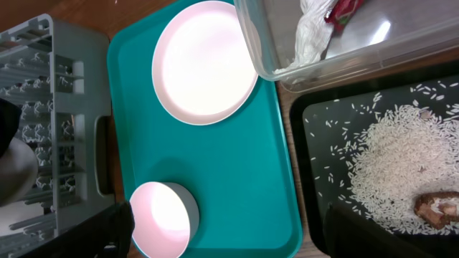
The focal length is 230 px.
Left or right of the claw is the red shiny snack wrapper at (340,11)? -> right
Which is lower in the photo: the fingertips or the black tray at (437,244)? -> the black tray at (437,244)
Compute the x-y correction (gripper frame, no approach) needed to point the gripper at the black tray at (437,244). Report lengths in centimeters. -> right: 22.3 / down: 14.3
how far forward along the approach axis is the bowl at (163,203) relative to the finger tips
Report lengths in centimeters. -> 22.8
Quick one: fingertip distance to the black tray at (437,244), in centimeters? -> 28.4
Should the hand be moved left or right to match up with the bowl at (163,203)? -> left
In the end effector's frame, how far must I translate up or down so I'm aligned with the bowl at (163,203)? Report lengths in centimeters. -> down: 20.4
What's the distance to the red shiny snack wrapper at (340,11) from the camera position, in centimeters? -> 25.5
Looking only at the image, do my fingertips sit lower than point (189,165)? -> yes
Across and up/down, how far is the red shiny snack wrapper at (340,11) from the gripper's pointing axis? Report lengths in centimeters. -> right: 12.3 / up: 8.2
